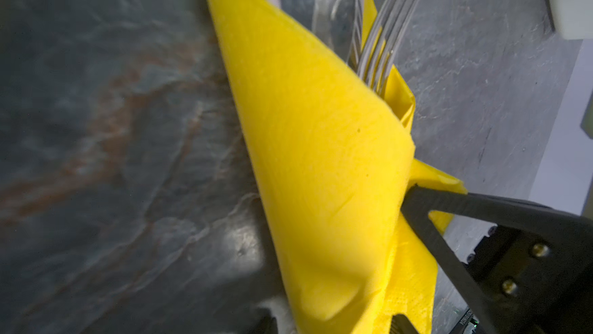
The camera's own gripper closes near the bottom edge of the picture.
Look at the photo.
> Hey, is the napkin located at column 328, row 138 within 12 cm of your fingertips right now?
Yes.
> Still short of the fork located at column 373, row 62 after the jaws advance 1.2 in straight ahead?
Yes.
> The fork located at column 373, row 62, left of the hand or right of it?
Right.
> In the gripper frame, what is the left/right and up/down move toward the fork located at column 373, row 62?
Right 1.9 cm, then up 9.3 cm.
